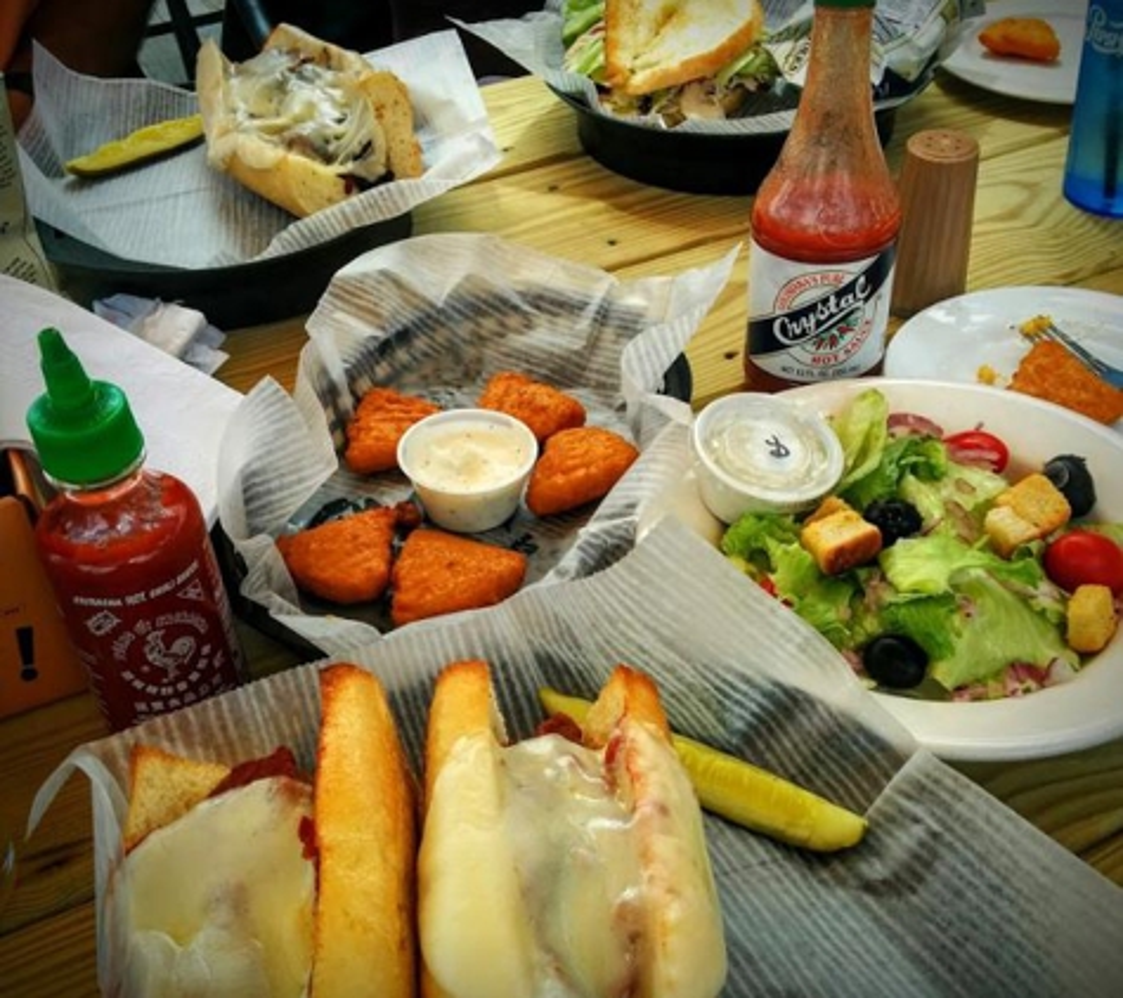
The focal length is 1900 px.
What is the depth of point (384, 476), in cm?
89.3
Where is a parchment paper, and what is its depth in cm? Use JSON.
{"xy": [450, 363], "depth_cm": 94.8}
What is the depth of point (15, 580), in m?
0.731
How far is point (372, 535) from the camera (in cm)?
82.5
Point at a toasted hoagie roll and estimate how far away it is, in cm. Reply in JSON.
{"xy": [306, 121], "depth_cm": 107.2}
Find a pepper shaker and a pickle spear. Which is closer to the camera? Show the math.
Pepper shaker: pixel (935, 218), depth ~ 90.6 cm
Pickle spear: pixel (748, 791), depth ~ 69.0 cm
Comparison: 69.0 < 90.6
Closer: pickle spear
